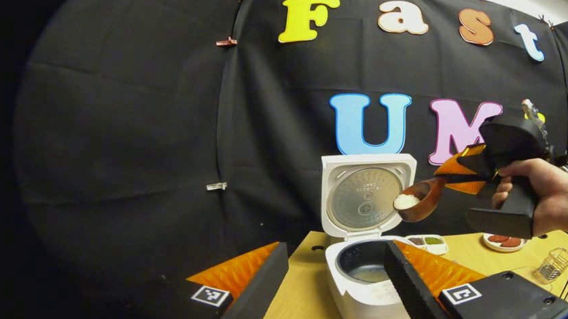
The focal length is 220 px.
The z-distance from the camera to the white rice cooker seen at 369,305 is 26.0 cm.
The surface at 241,58 is more remote from the camera than the surface at 292,300 by 46.0 cm.
The distance from the white rice cooker seen at 369,305 to the surface at 442,203 is 70.2 cm.
